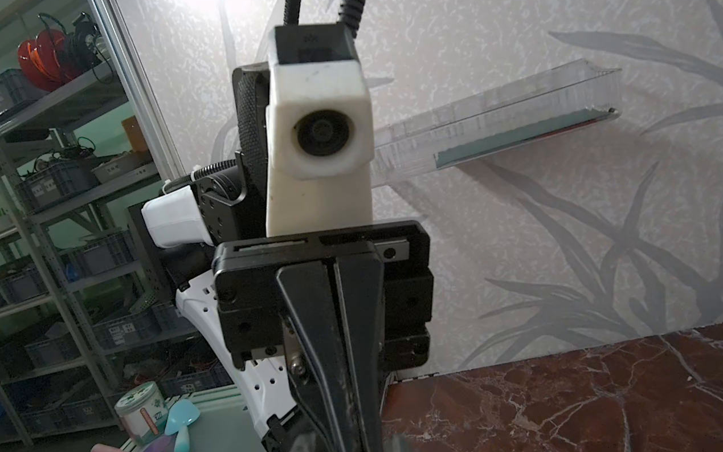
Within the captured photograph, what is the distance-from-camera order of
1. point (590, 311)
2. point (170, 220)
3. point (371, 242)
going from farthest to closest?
point (590, 311), point (170, 220), point (371, 242)

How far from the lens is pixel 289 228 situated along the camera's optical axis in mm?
187

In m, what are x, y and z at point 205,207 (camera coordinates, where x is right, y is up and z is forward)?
(-0.124, 0.014, 0.300)

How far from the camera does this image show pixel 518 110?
52.8cm

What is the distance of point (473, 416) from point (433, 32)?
1.807 ft

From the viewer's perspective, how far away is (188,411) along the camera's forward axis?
79.0 cm

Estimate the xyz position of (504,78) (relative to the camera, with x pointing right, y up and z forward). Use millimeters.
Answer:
(223, 216, 620)

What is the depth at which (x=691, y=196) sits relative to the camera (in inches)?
24.09

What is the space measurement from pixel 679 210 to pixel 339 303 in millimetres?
682

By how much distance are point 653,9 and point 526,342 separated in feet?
1.710

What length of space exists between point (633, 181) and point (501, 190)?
0.194 m

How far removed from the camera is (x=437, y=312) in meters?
0.735

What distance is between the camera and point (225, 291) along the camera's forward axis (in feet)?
0.539

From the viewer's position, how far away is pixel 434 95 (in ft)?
2.112

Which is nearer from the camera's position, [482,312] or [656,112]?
[656,112]

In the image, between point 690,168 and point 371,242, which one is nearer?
point 371,242

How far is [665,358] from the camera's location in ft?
1.784

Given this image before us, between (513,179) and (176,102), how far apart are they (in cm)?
63.1

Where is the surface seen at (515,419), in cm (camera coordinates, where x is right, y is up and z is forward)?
(20.8, -24.7, 52.8)

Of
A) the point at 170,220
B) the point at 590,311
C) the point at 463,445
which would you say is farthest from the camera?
the point at 590,311

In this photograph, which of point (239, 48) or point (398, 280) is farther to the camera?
point (239, 48)

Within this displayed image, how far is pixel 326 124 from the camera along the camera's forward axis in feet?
0.431

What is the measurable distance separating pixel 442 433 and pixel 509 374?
148 millimetres
